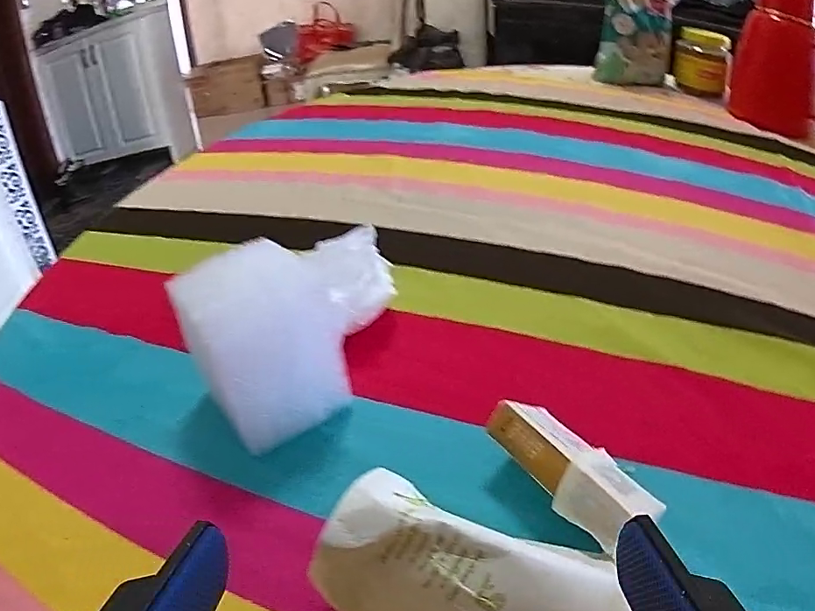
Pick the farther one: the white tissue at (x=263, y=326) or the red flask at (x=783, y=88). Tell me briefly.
That's the red flask.
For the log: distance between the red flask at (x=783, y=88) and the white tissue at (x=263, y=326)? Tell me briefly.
Just about 73.5 centimeters.
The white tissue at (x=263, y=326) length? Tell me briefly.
It comes to about 8.4 centimeters.
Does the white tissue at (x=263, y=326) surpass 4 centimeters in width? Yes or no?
yes
